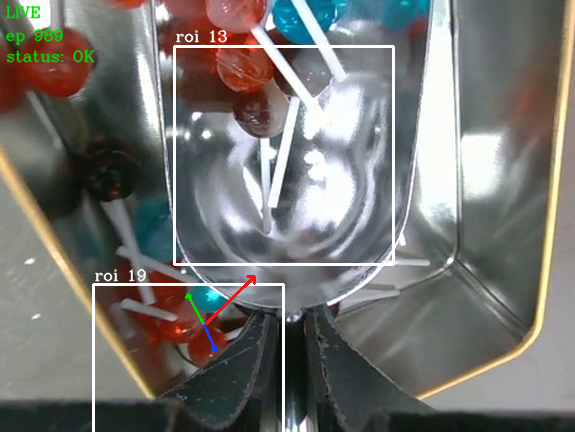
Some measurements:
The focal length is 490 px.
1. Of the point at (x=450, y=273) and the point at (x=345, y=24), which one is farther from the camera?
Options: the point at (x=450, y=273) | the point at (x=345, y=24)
the point at (x=450, y=273)
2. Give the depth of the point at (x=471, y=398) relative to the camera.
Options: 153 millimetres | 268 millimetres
268 millimetres
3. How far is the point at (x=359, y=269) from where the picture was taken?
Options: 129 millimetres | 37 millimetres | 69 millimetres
129 millimetres
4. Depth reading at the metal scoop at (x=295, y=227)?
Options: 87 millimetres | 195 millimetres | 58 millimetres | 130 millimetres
130 millimetres
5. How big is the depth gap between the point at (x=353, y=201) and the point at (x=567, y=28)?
27 millimetres
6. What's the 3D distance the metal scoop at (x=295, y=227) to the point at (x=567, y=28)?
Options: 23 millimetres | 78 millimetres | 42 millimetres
78 millimetres
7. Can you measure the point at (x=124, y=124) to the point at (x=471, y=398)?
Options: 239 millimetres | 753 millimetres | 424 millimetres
239 millimetres
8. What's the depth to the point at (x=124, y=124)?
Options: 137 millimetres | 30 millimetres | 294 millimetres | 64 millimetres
137 millimetres
